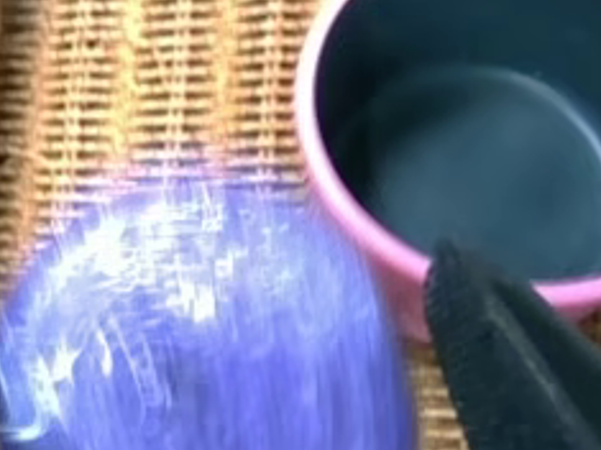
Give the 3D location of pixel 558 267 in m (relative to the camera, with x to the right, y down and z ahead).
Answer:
(0.063, 0.012, 0.227)

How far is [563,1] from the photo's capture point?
0.699ft

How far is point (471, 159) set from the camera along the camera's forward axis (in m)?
0.235

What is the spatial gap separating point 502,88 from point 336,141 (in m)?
0.044

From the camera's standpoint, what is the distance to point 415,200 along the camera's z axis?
0.769 ft

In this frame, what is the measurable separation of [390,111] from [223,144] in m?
0.047

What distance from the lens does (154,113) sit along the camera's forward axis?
252 millimetres

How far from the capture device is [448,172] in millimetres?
235

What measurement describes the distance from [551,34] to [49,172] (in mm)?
141

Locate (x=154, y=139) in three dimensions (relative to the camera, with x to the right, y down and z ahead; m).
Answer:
(-0.044, -0.026, 0.247)

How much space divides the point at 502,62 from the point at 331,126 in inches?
1.83

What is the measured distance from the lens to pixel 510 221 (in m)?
0.231

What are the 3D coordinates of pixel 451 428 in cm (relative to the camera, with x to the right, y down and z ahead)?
(3.8, 5.3, 22.0)

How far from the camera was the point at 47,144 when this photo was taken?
0.821 feet

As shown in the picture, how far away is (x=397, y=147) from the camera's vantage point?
0.237 m

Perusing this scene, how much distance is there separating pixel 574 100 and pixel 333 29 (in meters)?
0.074

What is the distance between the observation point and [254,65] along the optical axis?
25.3 centimetres
